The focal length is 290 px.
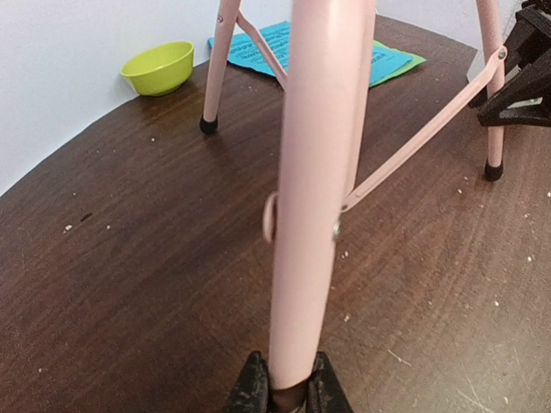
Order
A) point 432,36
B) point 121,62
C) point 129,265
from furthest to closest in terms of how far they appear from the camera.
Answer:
1. point 432,36
2. point 121,62
3. point 129,265

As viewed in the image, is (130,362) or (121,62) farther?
(121,62)

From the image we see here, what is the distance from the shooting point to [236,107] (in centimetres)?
34.3

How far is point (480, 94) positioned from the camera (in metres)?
0.16

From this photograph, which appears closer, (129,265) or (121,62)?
(129,265)

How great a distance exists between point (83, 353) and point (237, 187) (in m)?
0.19

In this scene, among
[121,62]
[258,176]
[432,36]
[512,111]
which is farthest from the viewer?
[432,36]

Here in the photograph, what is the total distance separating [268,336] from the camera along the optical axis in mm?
177

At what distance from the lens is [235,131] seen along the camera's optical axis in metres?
0.31

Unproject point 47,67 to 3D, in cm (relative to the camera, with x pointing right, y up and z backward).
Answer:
(-32.2, 19.7, -29.9)

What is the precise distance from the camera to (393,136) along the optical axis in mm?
287

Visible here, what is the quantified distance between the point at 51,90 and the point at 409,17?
77.4cm

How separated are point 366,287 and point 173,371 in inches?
5.63

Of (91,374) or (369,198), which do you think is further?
(369,198)

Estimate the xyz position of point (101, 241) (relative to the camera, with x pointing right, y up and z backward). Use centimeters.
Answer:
(-16.0, -3.1, -23.6)

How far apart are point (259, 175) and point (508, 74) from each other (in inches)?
8.89

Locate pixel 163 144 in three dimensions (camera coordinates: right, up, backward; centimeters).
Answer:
(-12.6, 7.0, -31.1)

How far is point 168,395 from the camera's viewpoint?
15.5 centimetres

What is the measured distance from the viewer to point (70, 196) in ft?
0.92

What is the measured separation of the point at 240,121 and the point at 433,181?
215 millimetres

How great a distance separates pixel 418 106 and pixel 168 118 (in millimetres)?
313

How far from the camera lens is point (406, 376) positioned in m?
0.15

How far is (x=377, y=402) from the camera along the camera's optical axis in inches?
5.61
